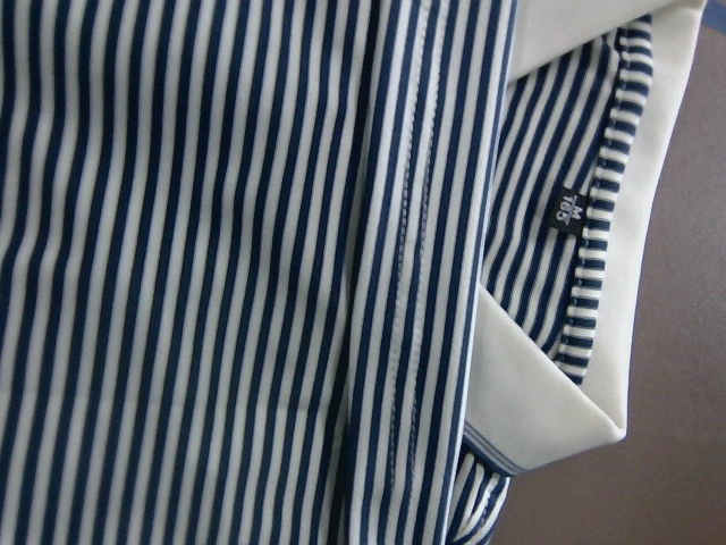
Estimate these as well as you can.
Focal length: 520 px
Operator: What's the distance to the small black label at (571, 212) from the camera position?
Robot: 17.5 cm
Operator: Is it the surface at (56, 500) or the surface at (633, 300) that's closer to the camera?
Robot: the surface at (56, 500)
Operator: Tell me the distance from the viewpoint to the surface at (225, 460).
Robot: 15.2 cm
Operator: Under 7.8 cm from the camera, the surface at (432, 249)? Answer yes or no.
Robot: no
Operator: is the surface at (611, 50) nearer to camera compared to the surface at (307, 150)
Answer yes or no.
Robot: no
